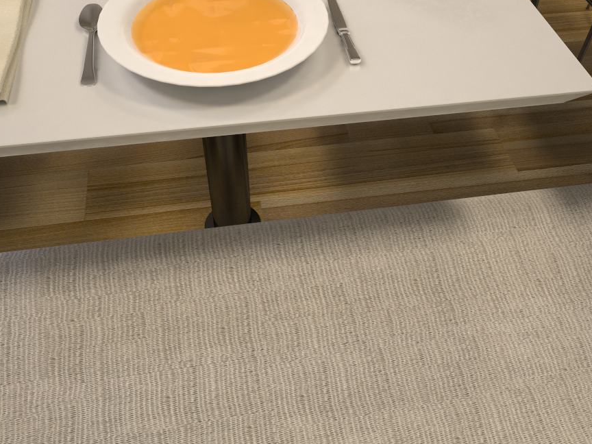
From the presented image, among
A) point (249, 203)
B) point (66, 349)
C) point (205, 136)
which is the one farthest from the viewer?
point (249, 203)

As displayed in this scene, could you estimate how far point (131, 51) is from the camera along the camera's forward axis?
0.79 meters

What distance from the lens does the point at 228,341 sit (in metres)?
0.87

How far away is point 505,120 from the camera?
1926mm

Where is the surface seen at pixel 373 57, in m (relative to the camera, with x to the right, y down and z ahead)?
(0.11, -0.23, 0.85)

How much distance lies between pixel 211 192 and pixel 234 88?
713 millimetres

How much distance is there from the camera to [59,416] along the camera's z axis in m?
0.82

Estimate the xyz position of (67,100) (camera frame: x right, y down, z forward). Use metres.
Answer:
(-0.29, -0.15, 0.77)

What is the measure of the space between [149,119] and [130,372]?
1.14 feet

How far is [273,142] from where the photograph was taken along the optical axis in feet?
6.06

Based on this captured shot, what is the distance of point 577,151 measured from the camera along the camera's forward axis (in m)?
1.84

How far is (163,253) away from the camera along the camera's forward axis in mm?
924

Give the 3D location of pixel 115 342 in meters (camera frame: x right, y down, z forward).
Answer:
(-0.25, 0.17, 0.86)

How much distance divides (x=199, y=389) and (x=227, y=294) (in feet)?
0.45

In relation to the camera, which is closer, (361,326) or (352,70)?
(352,70)

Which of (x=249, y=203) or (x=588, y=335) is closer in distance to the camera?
(x=588, y=335)

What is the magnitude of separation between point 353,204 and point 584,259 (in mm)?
797

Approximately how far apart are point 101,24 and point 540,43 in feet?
2.06

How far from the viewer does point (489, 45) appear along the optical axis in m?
0.87

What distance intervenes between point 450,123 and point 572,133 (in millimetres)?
385

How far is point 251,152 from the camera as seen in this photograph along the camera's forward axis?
71.5 inches

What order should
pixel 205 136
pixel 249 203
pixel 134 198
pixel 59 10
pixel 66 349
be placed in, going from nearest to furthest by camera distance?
pixel 205 136 → pixel 66 349 → pixel 59 10 → pixel 249 203 → pixel 134 198
